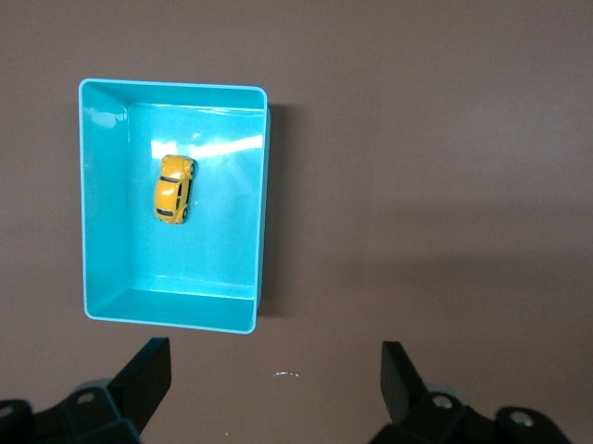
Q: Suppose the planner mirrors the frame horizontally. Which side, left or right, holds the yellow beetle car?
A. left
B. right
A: B
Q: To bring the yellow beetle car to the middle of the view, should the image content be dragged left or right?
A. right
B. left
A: A
